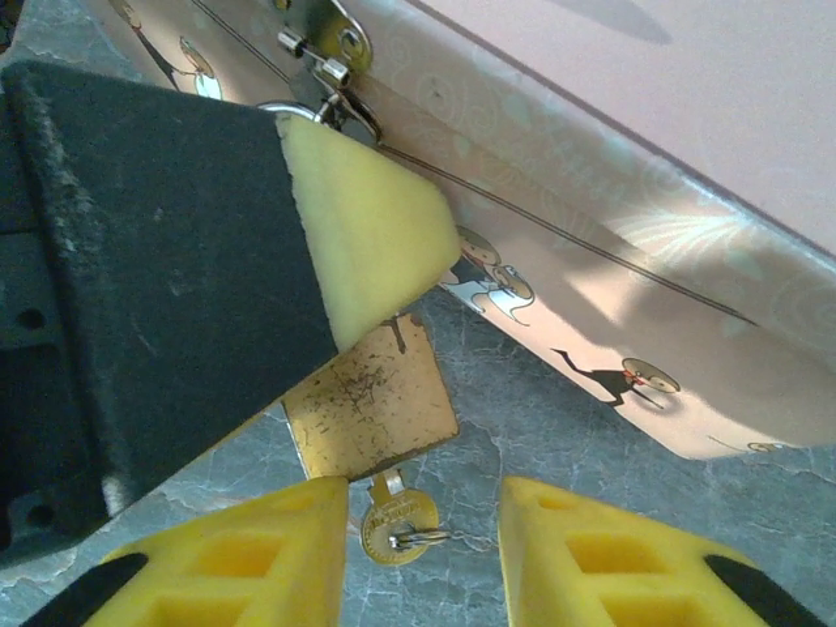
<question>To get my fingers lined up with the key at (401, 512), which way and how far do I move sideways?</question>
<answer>0.2 inches left.</answer>
